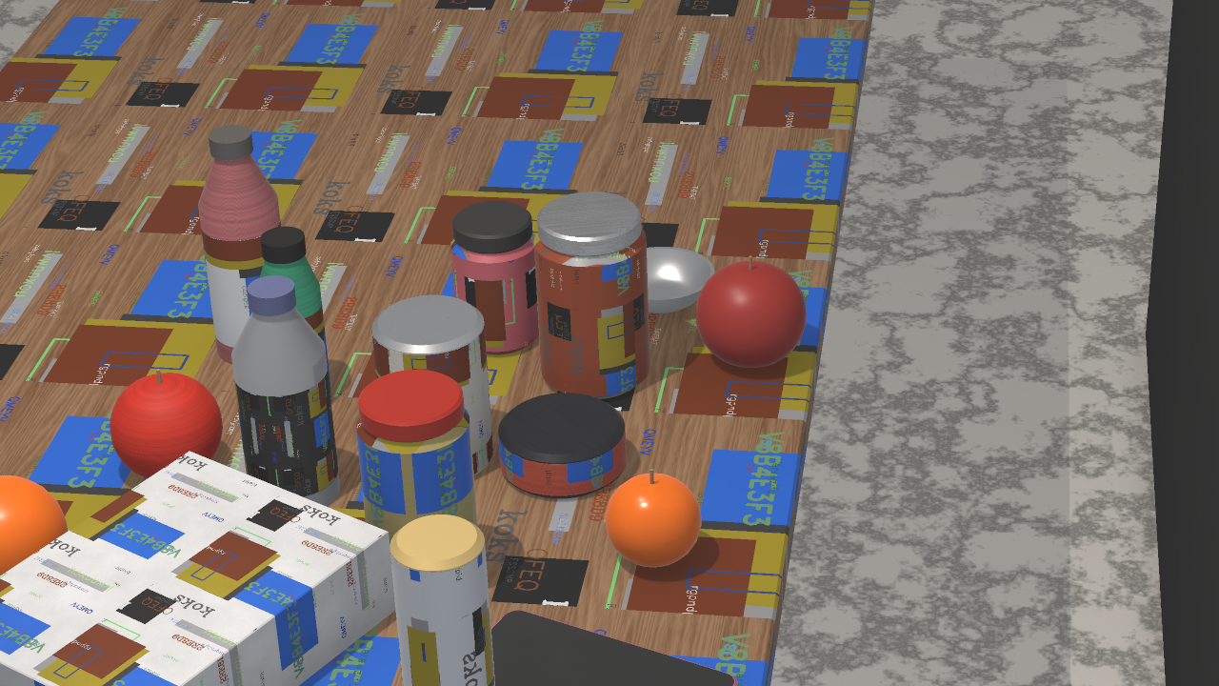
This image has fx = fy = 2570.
the bottle at (x=233, y=230) z distance from camera ... 181 cm.
the can at (x=562, y=445) ↔ the jar at (x=592, y=294) distance ... 12 cm.
the surface at (x=273, y=352) camera distance ... 164 cm.
the can at (x=562, y=445) camera depth ... 169 cm.
Euclidean the bottle at (x=233, y=230)–the surface at (x=140, y=230) ... 27 cm.
depth gap the surface at (x=929, y=27) vs the surface at (x=140, y=230) ... 177 cm.
